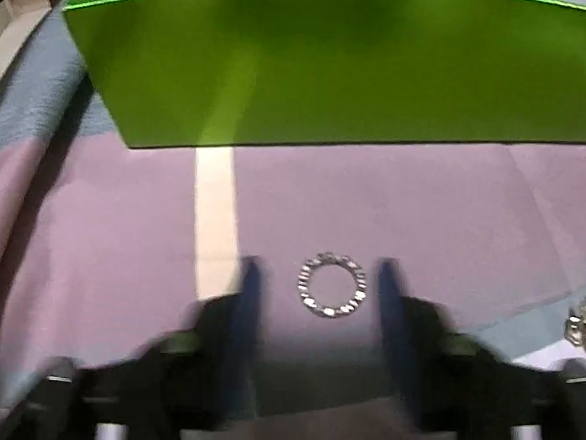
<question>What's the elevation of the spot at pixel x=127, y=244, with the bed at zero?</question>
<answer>0 millimetres</answer>
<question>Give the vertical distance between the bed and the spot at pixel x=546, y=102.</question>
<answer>28 millimetres</answer>
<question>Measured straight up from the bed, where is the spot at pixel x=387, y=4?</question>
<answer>64 millimetres</answer>
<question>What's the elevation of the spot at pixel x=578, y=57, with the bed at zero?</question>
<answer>52 millimetres</answer>
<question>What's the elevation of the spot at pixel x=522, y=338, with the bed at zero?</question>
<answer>0 millimetres</answer>
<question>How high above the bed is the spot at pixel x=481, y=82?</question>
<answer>36 millimetres</answer>
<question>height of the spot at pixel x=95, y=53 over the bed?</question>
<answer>51 millimetres</answer>
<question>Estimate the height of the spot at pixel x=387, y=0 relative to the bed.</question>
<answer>66 millimetres</answer>
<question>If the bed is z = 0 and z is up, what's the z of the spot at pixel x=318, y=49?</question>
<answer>47 millimetres</answer>
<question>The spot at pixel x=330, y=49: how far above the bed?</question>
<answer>47 millimetres</answer>
